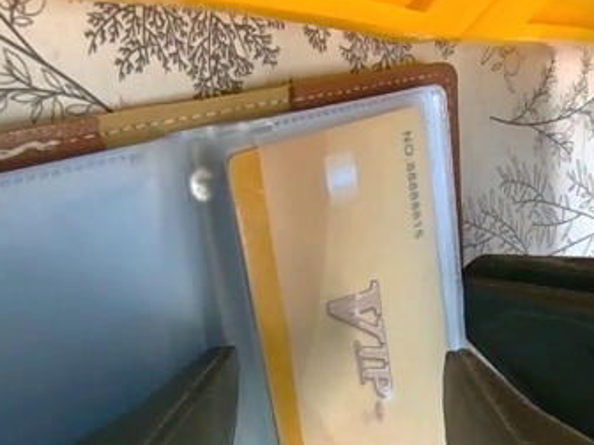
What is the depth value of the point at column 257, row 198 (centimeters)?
I'd say 14.3 cm.
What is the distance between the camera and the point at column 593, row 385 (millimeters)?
Maybe 181 mm.
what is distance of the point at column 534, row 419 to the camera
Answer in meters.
The depth is 0.101 m.
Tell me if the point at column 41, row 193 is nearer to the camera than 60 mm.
No.
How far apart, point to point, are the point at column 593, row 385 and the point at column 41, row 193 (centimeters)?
I get 13.6 cm.
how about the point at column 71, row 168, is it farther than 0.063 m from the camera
Yes.
